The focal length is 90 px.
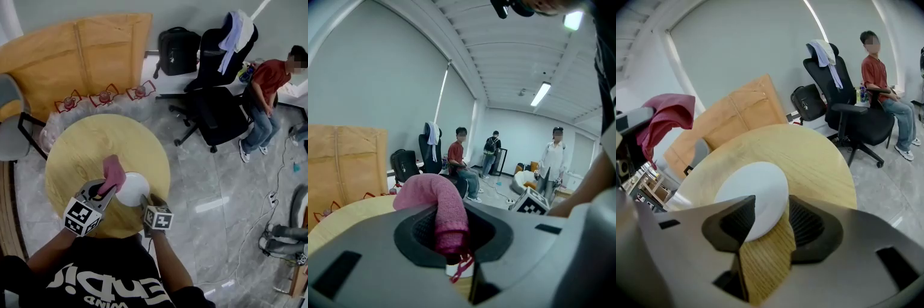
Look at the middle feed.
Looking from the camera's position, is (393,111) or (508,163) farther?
(508,163)

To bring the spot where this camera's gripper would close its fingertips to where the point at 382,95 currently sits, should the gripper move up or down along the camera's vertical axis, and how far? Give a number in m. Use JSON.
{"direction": "up", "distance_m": 0.685}

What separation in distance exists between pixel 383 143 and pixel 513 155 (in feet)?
12.545

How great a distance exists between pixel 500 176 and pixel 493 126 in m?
1.967

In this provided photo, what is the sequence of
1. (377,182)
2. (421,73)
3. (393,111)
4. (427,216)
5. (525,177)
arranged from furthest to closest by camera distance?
(525,177) > (421,73) > (393,111) > (377,182) > (427,216)

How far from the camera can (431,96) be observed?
126.8 cm

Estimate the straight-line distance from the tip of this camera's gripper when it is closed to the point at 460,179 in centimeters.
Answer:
130.0

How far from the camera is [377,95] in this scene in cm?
58.2

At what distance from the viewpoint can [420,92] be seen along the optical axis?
106.2cm

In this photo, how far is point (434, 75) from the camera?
1183mm

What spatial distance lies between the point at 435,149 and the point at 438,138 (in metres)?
0.151

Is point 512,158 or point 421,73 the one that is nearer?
point 421,73

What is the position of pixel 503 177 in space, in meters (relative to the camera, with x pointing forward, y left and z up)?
(3.116, -1.519, -0.848)

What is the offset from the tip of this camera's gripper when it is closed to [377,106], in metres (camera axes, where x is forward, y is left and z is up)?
(0.519, 0.837, 0.552)

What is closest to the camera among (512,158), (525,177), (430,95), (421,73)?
(421,73)

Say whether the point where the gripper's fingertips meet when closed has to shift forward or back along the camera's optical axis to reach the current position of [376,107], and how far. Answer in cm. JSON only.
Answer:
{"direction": "forward", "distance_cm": 50.9}

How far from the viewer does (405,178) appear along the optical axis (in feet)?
3.105

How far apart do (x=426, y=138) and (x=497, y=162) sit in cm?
283.9

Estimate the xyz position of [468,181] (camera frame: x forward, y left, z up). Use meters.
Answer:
(1.537, -0.115, -0.476)

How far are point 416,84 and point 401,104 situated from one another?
38.9cm

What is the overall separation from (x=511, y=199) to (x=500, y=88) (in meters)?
3.131

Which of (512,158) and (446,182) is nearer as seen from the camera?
(446,182)

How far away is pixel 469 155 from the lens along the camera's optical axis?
314.5 centimetres

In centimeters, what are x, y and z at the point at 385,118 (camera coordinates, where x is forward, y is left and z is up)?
(74.3, 83.0, 40.4)

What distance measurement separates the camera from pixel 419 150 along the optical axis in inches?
52.84

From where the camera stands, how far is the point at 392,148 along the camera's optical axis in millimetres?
913

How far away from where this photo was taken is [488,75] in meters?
1.985
